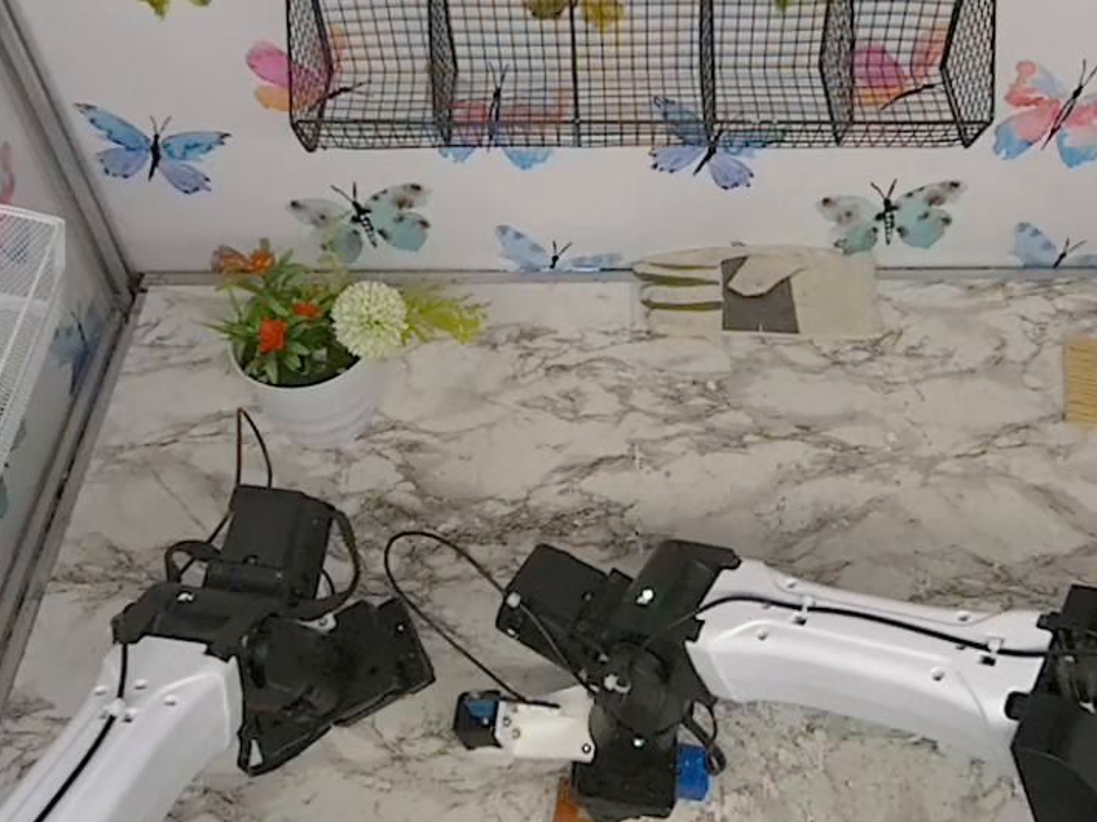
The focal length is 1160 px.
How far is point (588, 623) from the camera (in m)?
0.685
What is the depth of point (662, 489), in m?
1.067
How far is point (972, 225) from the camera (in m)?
1.237
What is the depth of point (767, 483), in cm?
106.6
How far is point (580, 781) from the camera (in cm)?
74.4
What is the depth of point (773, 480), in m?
1.069
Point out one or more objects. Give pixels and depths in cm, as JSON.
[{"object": "beige folded cloth stack", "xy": [824, 292], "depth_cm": 122.6}]
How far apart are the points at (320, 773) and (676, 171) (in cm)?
65.5
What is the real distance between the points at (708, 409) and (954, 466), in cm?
23.5
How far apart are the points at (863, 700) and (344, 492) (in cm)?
62.6
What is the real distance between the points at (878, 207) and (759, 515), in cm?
37.6
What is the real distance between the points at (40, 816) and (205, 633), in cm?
13.1
